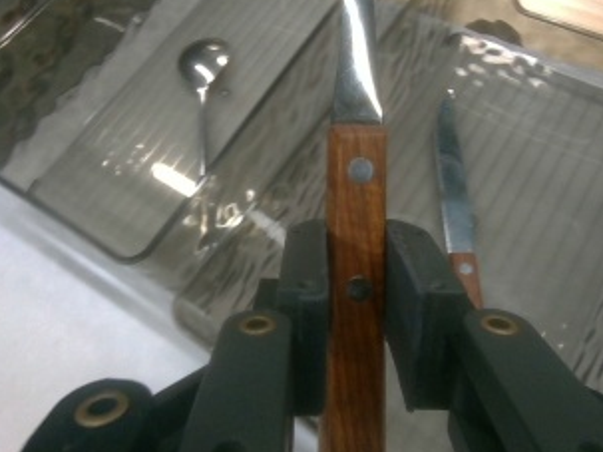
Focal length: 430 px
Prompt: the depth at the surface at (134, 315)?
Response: The depth is 24.5 cm.

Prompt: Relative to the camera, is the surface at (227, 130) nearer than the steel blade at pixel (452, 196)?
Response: No.

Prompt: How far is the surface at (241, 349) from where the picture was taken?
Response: 6.2 cm.

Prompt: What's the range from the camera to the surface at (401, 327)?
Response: It's 7.8 cm away.

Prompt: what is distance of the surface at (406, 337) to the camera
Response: Approximately 7.4 cm.

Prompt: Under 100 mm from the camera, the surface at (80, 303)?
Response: No.

